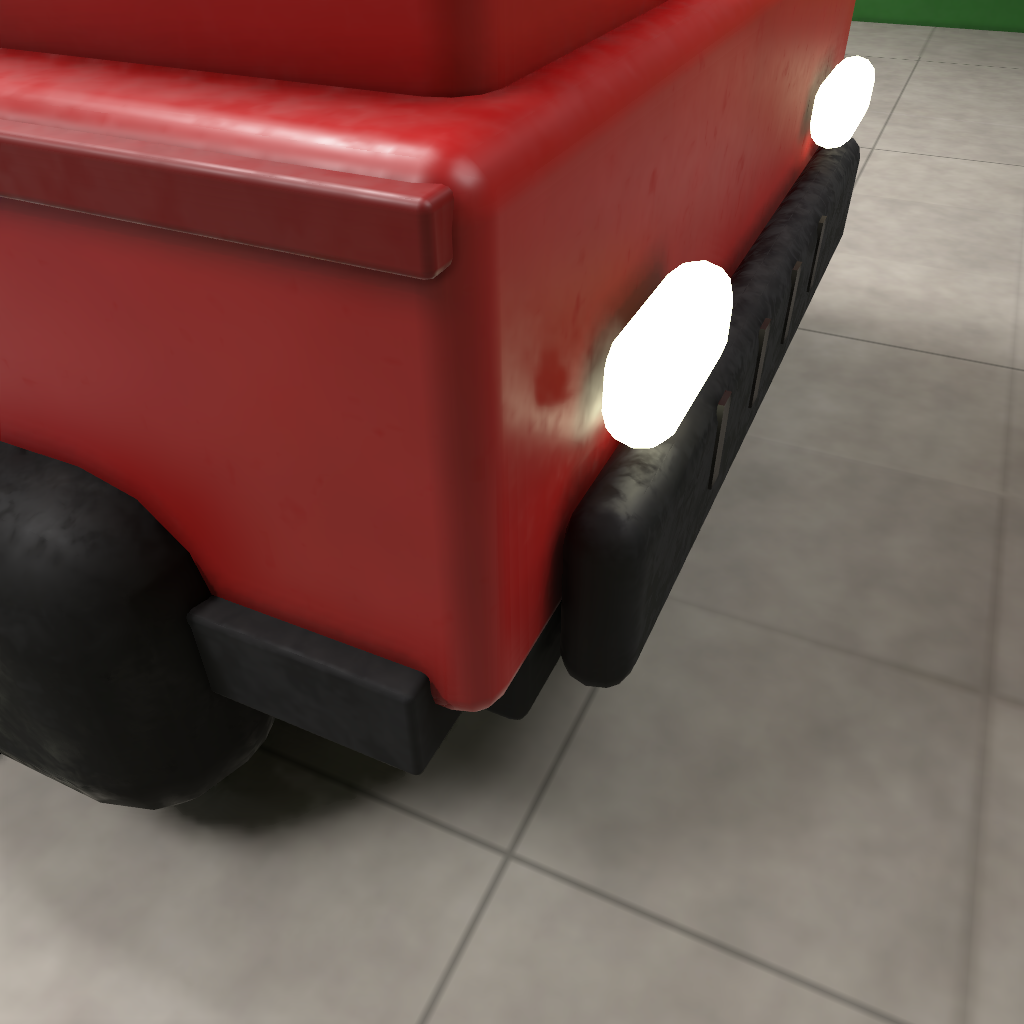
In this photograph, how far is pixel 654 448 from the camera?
3.543 ft

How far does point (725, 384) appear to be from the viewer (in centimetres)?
123.6

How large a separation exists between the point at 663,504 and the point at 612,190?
0.35m

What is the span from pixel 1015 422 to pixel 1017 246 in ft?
3.84

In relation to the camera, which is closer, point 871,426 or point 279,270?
point 279,270

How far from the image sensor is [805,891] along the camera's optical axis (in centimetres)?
122.2

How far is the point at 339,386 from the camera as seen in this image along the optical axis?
76.7cm

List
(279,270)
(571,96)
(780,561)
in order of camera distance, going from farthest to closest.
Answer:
(780,561) > (571,96) > (279,270)

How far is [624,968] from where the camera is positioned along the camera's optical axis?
1144mm

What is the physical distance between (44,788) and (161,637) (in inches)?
21.41

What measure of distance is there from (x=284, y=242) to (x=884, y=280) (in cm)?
252.9

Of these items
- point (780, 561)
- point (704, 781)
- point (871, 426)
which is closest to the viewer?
point (704, 781)

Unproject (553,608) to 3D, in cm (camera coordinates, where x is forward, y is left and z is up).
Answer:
(107.5, -5.0, -11.6)

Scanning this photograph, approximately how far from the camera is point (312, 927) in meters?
1.19

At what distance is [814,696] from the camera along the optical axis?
1.49 metres

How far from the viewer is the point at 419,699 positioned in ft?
3.12

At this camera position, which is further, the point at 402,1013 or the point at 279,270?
the point at 402,1013

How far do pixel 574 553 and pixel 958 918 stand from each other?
2.456 feet

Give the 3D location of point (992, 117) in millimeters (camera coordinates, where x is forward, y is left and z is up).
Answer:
(4161, -2239, 1838)

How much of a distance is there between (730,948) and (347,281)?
38.31 inches

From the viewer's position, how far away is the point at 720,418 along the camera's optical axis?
1.20 m

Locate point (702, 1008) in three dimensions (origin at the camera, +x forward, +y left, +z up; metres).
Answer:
(1.105, -0.236, -0.615)

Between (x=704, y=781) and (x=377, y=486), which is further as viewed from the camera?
(x=704, y=781)
